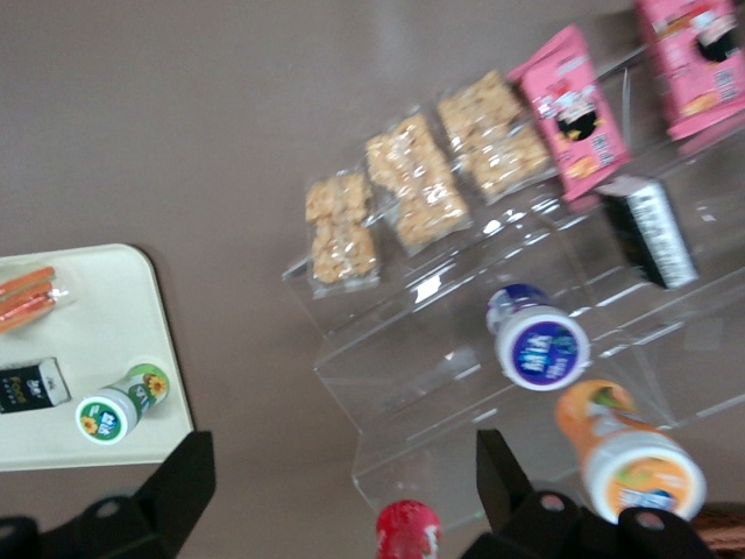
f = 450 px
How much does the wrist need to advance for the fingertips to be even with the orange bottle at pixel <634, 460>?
7.7 centimetres
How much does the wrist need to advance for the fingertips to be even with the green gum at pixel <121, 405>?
27.5 centimetres
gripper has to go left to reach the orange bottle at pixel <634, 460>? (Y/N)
N
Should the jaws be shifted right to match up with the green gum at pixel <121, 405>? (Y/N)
N
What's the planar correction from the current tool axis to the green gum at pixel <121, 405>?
24.6 centimetres to the left, 10.8 centimetres down
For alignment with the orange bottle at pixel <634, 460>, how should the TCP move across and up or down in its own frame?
14.7 centimetres to the right, 5.3 centimetres down
